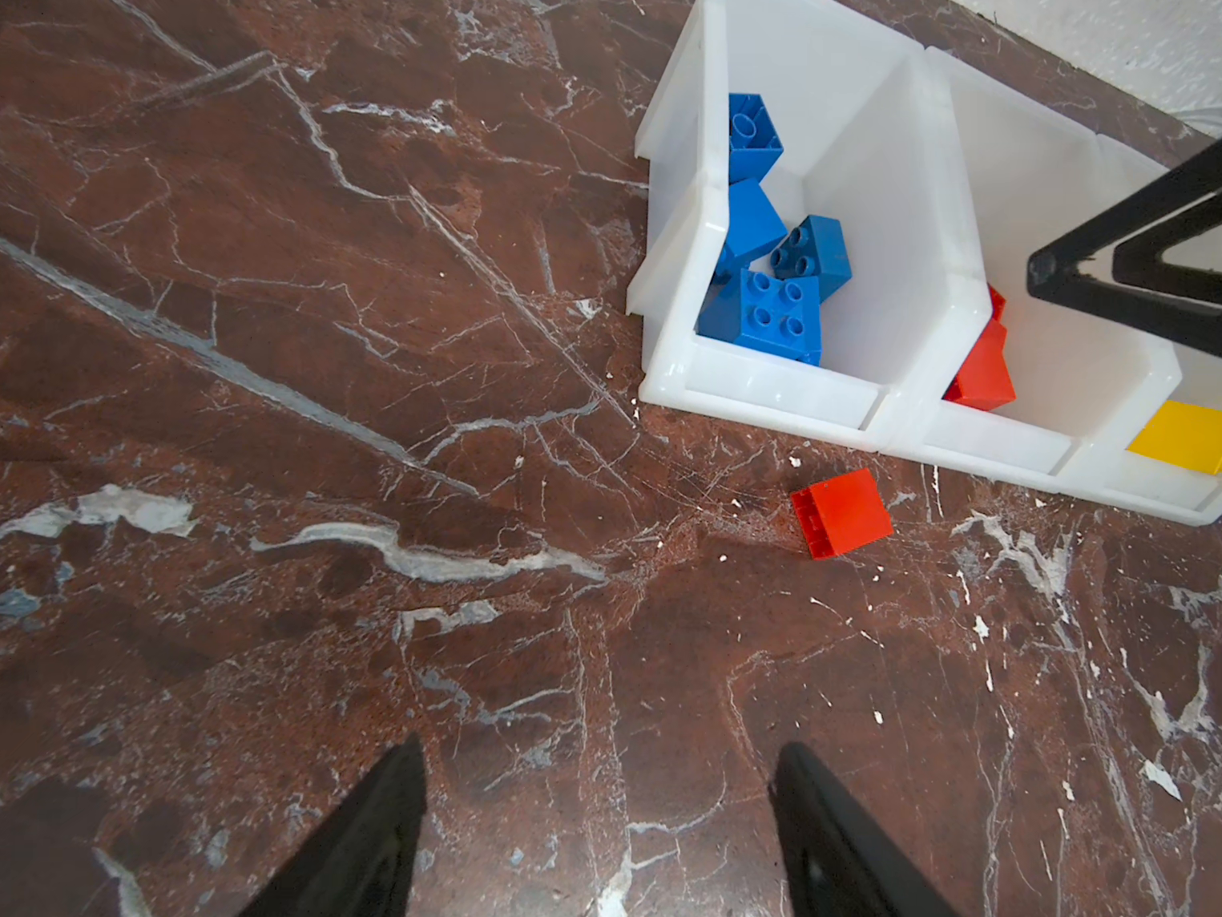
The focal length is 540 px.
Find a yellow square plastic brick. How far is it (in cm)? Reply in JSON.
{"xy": [1191, 434], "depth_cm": 29.9}
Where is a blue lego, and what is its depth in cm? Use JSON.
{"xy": [764, 314], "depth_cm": 23.3}
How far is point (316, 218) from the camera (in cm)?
22.3
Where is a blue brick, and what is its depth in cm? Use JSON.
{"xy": [753, 134], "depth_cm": 26.0}
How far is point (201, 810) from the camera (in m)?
0.16
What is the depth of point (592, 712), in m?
0.20
